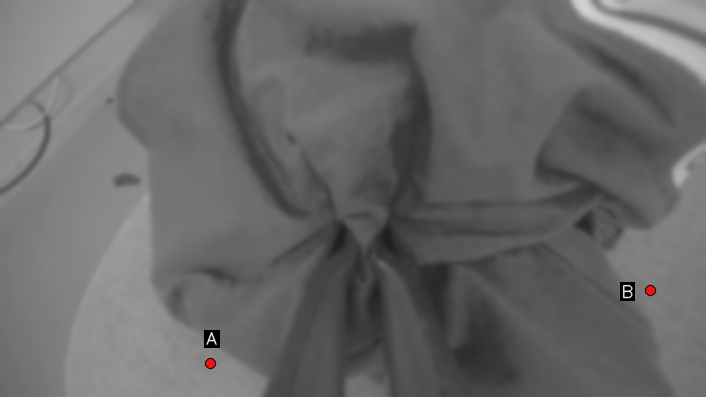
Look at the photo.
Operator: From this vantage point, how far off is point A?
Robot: 12.5 cm
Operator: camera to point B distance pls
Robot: 12.2 cm
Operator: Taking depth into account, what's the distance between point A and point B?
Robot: 21.6 cm
